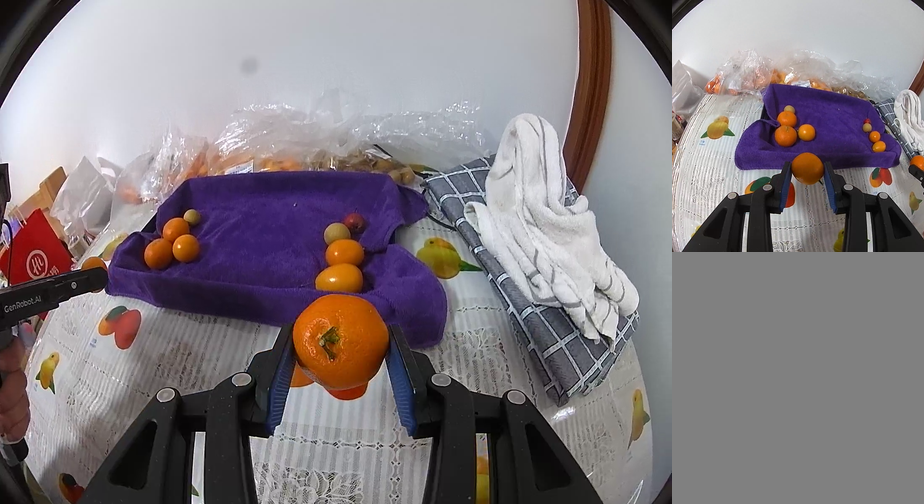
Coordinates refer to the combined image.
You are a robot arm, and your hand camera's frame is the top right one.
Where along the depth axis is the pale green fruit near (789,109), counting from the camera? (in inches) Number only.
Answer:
10.4
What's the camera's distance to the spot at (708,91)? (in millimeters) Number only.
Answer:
286
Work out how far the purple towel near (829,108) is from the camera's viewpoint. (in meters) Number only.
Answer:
0.327
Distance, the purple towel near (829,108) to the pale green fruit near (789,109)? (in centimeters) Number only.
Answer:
12.3
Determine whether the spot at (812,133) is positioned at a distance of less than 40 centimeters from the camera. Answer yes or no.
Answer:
yes
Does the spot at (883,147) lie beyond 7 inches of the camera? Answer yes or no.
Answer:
yes
